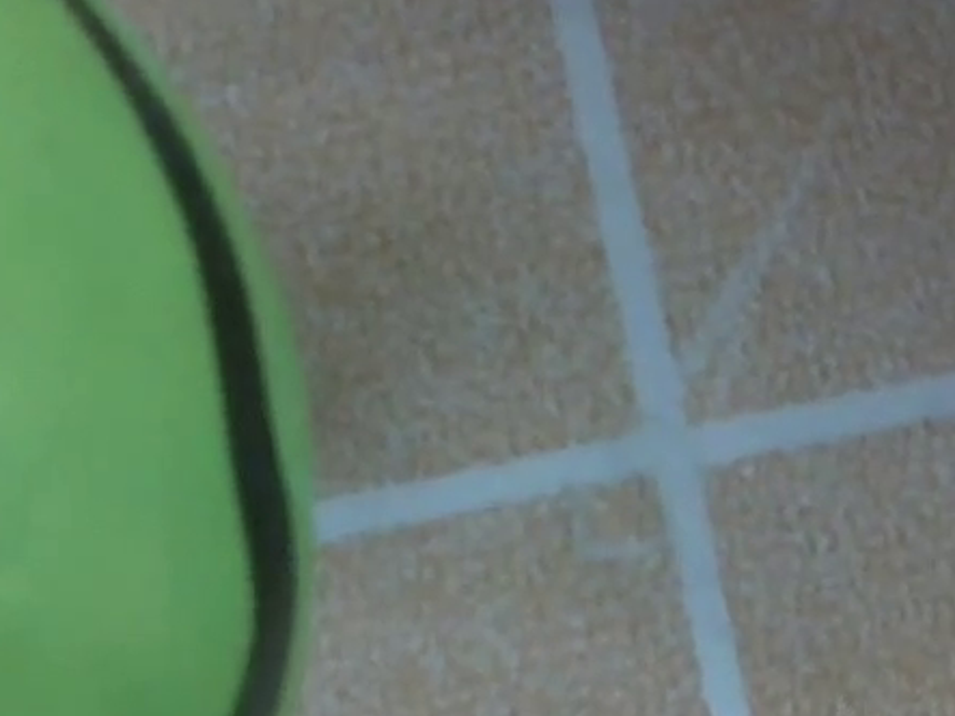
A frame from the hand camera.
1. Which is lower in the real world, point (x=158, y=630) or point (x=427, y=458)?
point (x=427, y=458)
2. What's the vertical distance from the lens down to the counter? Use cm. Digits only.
13.3
